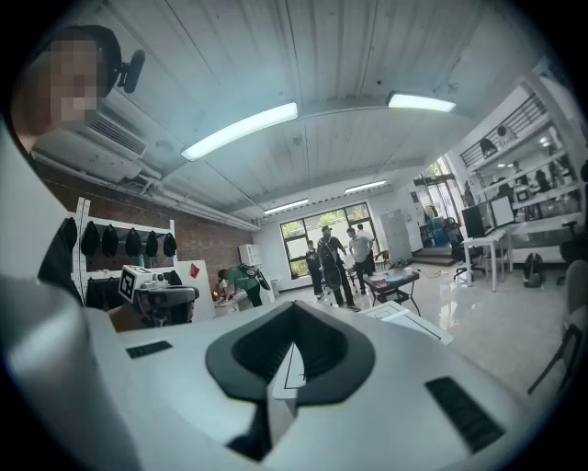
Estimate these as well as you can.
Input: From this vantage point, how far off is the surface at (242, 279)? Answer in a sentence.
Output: The distance from the camera to the surface at (242, 279) is 2.40 metres.
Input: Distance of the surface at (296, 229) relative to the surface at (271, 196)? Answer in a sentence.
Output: The actual distance between the surface at (271, 196) and the surface at (296, 229) is close to 1.75 metres.
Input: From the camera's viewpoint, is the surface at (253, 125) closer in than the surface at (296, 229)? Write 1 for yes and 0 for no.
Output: 1
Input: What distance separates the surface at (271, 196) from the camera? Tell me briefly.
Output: The depth of the surface at (271, 196) is 3.17 metres.
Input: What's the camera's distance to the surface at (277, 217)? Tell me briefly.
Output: The depth of the surface at (277, 217) is 4.73 metres.
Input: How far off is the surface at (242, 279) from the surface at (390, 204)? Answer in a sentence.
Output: The straight-line distance between the surface at (390, 204) and the surface at (242, 279) is 5.12 metres.
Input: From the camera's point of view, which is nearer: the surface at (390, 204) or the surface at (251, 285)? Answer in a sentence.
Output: Between the surface at (390, 204) and the surface at (251, 285), the lens is nearest to the surface at (251, 285).
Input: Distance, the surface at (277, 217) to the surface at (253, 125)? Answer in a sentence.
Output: Taking depth into account, the surface at (277, 217) and the surface at (253, 125) are 3.71 metres apart.
